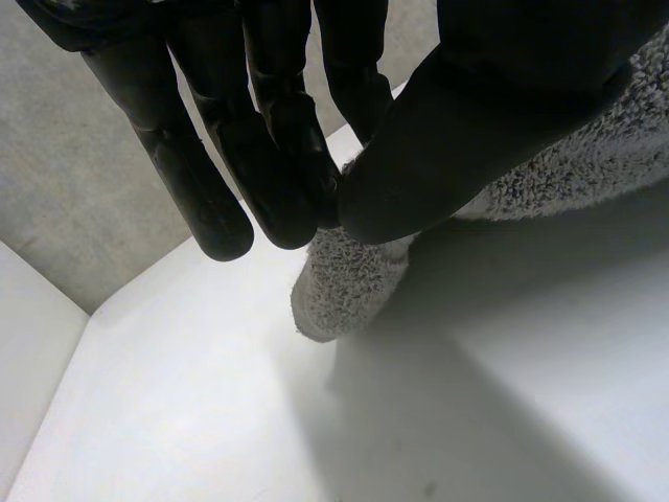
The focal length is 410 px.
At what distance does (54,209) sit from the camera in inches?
24.03

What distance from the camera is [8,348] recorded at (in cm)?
45.9

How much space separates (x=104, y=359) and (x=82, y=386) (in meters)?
0.037

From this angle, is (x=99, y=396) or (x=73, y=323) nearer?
(x=99, y=396)

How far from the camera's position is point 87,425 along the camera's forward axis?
369 mm

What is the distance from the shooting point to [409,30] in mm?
690

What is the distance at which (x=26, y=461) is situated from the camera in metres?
0.377

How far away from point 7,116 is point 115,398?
44.2 cm

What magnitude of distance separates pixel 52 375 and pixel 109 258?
0.221 metres

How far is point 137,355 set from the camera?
1.407 feet

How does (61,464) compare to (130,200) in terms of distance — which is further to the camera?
(130,200)

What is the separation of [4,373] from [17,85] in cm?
38.2

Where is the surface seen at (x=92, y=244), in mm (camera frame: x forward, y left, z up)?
(643, 383, 16)

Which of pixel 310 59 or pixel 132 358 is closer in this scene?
pixel 132 358

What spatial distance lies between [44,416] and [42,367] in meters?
0.073

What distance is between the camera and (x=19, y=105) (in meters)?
0.556

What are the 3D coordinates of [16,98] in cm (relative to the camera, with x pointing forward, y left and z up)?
(55.3, 43.4, 21.2)

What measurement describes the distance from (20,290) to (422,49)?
722mm

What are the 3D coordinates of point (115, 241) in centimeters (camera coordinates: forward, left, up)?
(65.2, 35.1, 2.1)

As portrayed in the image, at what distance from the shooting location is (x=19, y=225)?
0.602 metres

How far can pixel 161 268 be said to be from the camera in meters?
0.635
